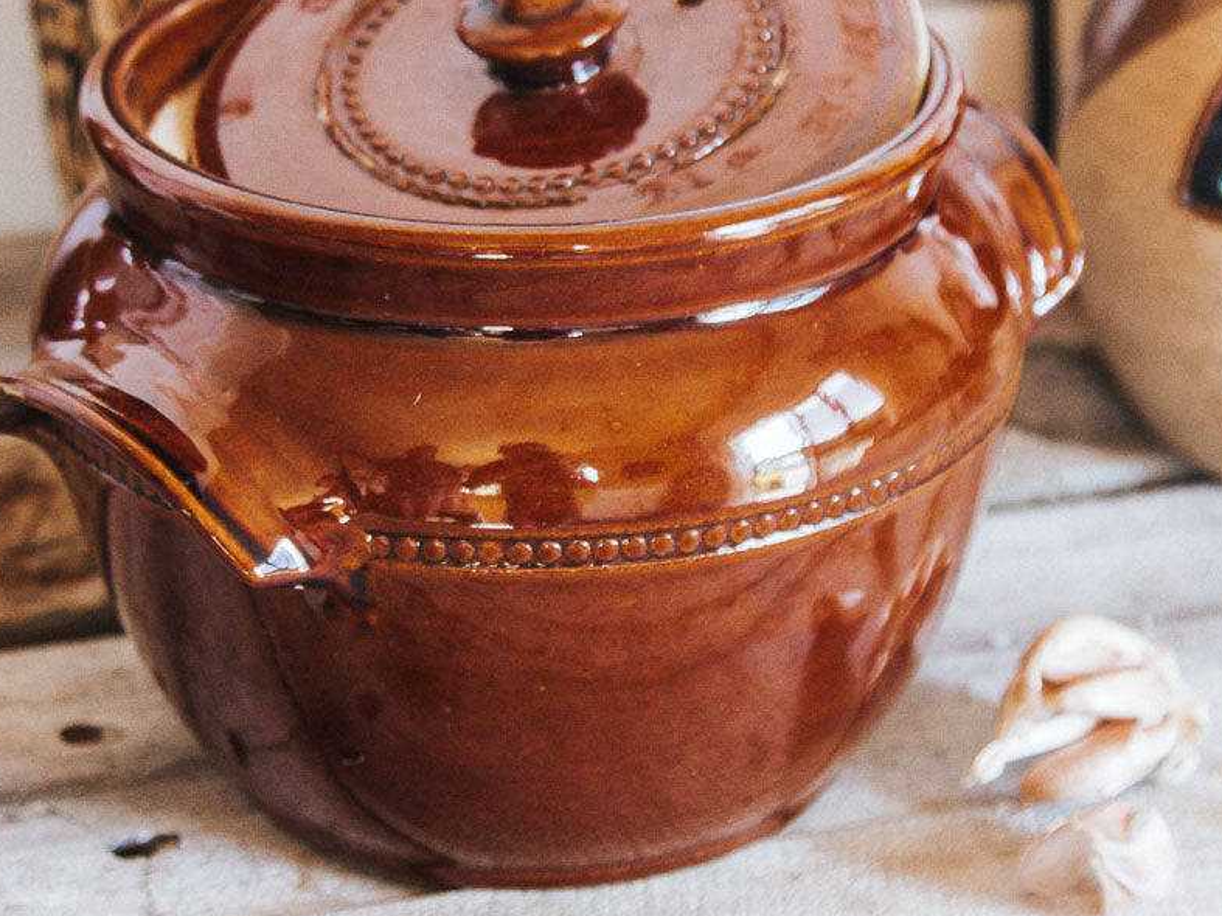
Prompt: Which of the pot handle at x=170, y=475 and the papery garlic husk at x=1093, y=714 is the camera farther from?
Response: papery garlic husk

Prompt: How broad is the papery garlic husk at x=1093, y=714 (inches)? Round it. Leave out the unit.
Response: 2

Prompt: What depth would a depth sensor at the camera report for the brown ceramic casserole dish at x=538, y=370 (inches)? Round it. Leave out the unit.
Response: 25

